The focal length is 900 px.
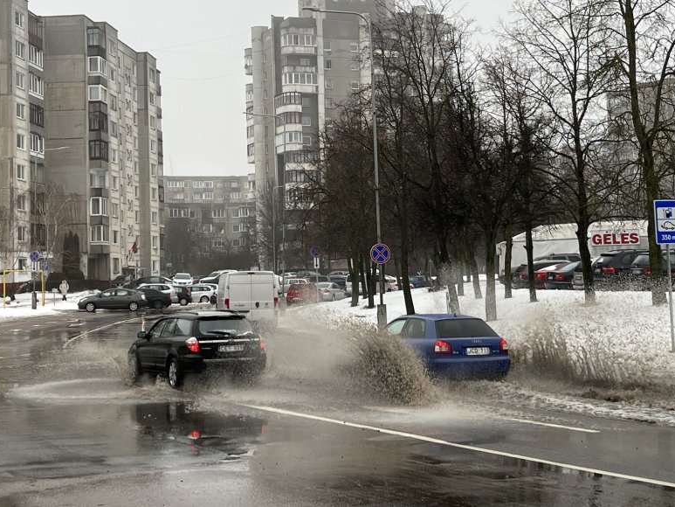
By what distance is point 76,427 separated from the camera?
38.3 feet

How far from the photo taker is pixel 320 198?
4494 cm

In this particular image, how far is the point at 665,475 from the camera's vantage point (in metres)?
8.16

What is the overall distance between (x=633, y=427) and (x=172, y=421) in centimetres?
599

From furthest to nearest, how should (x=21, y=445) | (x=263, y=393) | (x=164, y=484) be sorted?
(x=263, y=393) → (x=21, y=445) → (x=164, y=484)

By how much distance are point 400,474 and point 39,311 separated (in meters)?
48.0

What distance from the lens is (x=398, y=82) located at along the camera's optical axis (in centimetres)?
3022

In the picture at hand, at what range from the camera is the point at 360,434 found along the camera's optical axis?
10790 mm

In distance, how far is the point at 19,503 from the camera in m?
7.15

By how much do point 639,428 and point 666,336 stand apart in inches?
383

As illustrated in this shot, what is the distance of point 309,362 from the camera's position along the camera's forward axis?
1811cm

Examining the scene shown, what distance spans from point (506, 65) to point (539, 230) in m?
22.6

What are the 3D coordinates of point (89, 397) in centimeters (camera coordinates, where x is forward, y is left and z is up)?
(1529, 421, -244)

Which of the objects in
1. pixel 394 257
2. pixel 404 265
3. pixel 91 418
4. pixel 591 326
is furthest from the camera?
pixel 394 257

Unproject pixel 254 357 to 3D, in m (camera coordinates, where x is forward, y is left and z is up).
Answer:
(16.56, 1.52, -1.90)

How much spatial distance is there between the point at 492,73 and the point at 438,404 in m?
16.4

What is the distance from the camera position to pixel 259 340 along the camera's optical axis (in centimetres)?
1679

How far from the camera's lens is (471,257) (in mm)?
43578

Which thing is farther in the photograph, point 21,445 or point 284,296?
point 284,296

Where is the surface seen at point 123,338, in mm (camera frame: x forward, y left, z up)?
(30670, 7280, -2897)

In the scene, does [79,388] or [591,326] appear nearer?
[79,388]

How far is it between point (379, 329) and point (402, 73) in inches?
611

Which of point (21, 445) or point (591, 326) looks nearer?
point (21, 445)
